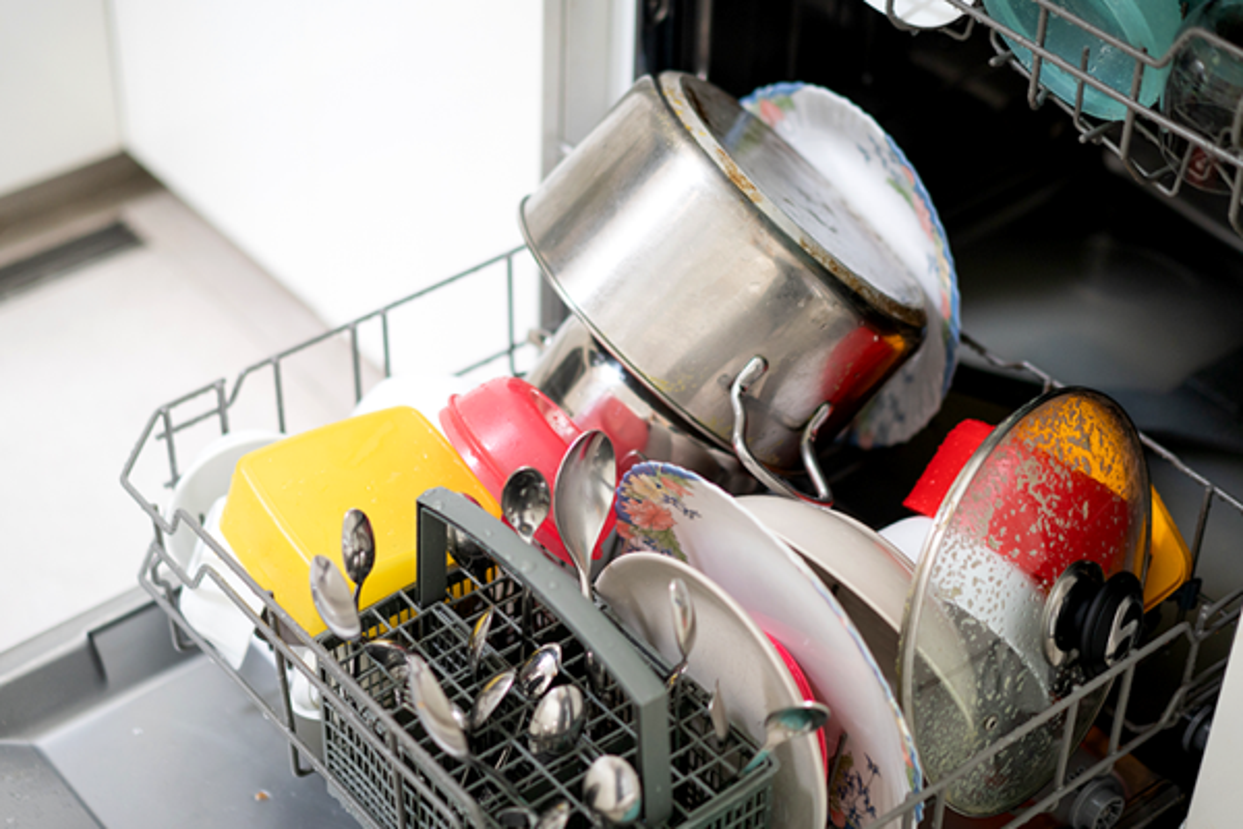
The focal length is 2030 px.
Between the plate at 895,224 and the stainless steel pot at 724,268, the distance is 8.1 in.
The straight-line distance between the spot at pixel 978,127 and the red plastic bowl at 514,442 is 18.3 in.
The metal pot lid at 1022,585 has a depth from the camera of 41.6 in.
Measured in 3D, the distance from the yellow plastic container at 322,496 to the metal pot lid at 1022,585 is 14.9 in.
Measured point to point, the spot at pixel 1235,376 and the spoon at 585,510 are 19.8 in apart.
